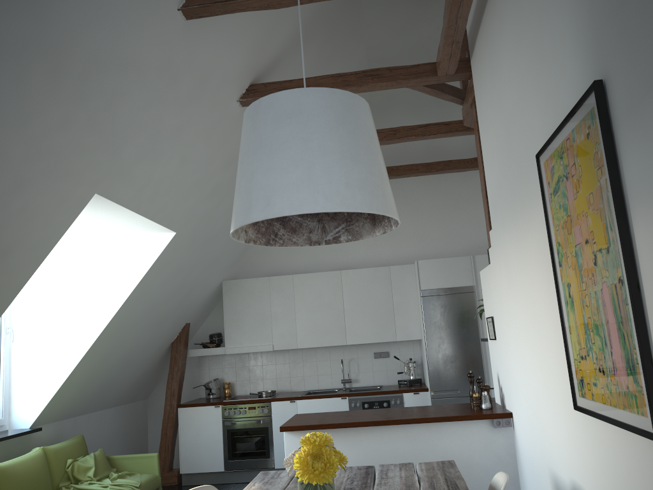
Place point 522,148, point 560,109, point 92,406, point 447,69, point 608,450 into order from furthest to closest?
1. point 92,406
2. point 447,69
3. point 522,148
4. point 560,109
5. point 608,450

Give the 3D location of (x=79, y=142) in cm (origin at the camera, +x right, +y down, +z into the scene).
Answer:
(-145, -60, 331)

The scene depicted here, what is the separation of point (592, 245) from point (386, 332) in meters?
4.79

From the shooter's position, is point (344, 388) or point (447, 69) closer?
point (447, 69)

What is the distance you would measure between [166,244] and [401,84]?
250 centimetres

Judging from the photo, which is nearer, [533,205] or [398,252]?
[533,205]

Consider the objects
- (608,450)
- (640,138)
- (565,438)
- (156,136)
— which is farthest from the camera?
(156,136)

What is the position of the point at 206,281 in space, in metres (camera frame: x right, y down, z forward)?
(-1.40, 0.43, 6.64)

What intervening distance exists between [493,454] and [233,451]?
11.3ft

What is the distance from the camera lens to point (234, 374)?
7.35 m

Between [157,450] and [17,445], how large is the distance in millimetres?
2683

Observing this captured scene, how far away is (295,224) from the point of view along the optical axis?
265cm

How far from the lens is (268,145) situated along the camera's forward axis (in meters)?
2.12

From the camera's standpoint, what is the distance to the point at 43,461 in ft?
15.1

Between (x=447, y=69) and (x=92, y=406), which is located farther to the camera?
(x=92, y=406)

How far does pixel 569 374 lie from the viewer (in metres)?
2.52

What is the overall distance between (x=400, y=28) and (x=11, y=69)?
173 inches

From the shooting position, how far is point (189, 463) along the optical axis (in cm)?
650

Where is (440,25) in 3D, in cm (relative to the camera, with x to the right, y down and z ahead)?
(123, -236, 608)

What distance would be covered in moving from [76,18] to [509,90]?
7.64ft

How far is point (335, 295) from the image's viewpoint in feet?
22.7

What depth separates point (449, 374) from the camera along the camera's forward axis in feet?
20.7

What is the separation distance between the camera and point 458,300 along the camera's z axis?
6423mm
